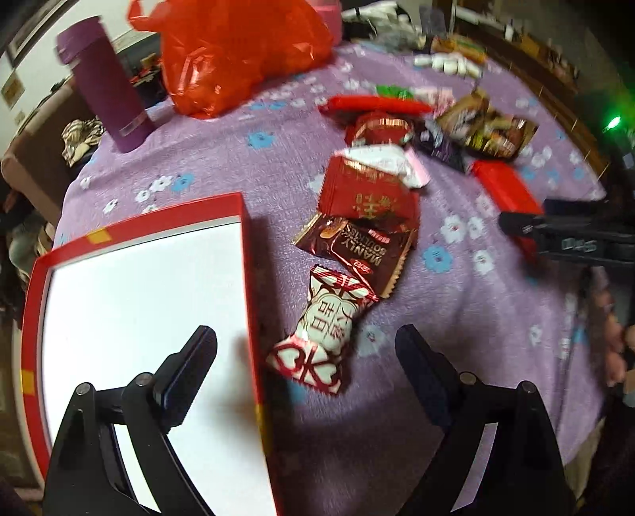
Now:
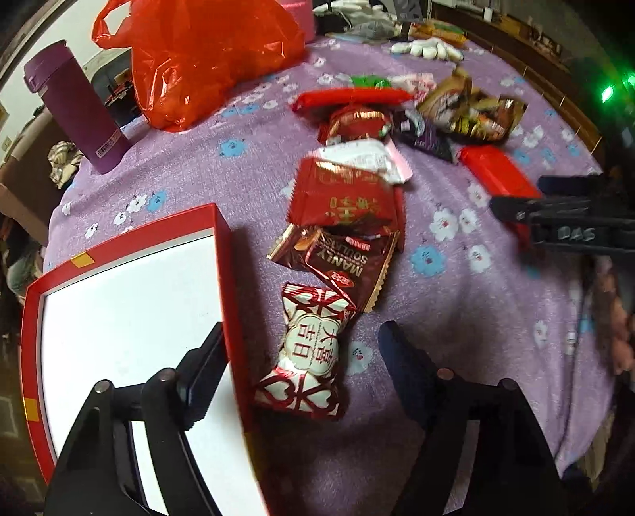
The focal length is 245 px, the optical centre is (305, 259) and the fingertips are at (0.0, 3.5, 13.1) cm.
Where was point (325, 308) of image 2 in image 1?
[347, 293]
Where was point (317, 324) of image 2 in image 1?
[337, 303]
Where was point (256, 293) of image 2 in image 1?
[278, 276]
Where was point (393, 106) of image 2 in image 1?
[414, 116]
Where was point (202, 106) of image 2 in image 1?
[231, 98]
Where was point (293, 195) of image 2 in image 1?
[322, 188]
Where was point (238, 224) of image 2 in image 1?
[265, 210]
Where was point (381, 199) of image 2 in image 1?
[400, 200]
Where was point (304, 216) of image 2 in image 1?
[332, 208]
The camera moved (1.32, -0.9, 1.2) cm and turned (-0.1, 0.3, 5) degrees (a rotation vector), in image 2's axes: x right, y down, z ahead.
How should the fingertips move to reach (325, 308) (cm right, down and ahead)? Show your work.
Match in image 1: (347, 293)
Lens distortion: small
Without the rotation = (347, 293) rotated by (0.1, -0.3, -5) degrees = (348, 289)
Parallax in x = 348 - 325 = 23 px
Pixels from centre = 348 - 305 = 43 px
Depth = (focal length · move right - pixels from centre · move ahead) / parallax = (245 · 1.32 - 43 · 1.2) / 23 = (323.4 - 51.6) / 23 = 271.8 / 23 = 11.8 cm
Right of the camera = (x - centre x) · depth / focal length = (325 - 305) · 11.8 / 245 = 1.0 cm
Down from the camera = (y - centre y) · depth / focal length = (308 - 259) · 11.8 / 245 = 2.4 cm
From the fingertips = (right, down, depth) - fingertips = (1.0, 2.4, 11.8) - (0.0, 3.5, 13.1) = (1.0, -1.1, -1.3) cm
Would closing now pinch that exact spot? maybe
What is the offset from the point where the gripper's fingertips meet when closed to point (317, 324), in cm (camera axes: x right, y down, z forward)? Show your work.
Match in image 1: (337, 303)
Lens distortion: small
Without the rotation = (337, 303) rotated by (0.1, -0.3, -5) degrees = (339, 300)
Parallax in y = 300 - 324 = -24 px
Pixels from centre = 300 - 259 = 41 px
Depth = (focal length · move down - pixels from centre · move ahead) / parallax = (245 · (-0.9) - 41 · 1.2) / (-24) = (-220.5 - 49.2) / (-24) = -269.7 / (-24) = 11.2 cm
Right of the camera = (x - centre x) · depth / focal length = (317 - 305) · 11.2 / 245 = 0.5 cm
Down from the camera = (y - centre y) · depth / focal length = (324 - 259) · 11.2 / 245 = 3.0 cm
From the fingertips = (right, down, depth) - fingertips = (0.5, 3.0, 11.2) - (0.0, 3.5, 13.1) = (0.5, -0.5, -1.9) cm
Would closing now pinch that exact spot? yes
